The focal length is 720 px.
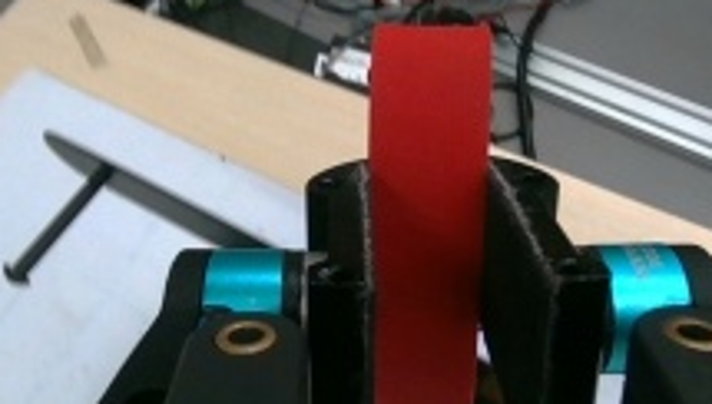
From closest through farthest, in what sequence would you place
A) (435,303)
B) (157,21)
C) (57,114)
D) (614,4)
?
(435,303) < (57,114) < (157,21) < (614,4)

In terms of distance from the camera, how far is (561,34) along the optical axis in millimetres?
1211

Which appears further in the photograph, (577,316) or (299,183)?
(299,183)

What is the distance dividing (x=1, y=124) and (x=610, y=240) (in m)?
0.409

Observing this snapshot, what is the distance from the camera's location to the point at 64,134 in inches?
19.07

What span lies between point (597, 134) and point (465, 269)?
109.7cm

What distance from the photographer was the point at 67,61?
1.789 ft

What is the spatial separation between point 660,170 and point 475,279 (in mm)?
1075

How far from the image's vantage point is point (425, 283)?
3.71 inches

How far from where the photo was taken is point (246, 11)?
1.412 metres

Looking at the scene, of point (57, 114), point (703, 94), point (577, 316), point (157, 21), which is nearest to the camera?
point (577, 316)

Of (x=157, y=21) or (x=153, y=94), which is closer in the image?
(x=153, y=94)

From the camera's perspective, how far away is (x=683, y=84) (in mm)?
1117

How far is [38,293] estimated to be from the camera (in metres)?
0.428

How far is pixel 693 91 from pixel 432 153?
3.789 ft

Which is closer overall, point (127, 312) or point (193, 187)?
point (127, 312)

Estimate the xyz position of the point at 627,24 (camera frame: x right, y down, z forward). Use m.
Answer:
(0.450, -0.294, 1.191)

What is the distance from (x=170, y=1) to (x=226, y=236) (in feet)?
3.674

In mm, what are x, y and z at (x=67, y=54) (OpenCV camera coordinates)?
(-222, -113, 549)

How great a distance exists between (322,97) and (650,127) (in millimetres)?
772

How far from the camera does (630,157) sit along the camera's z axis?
3.590 ft

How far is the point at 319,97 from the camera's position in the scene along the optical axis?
18.75 inches

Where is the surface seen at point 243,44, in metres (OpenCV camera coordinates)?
(-0.214, -0.299, 1.365)
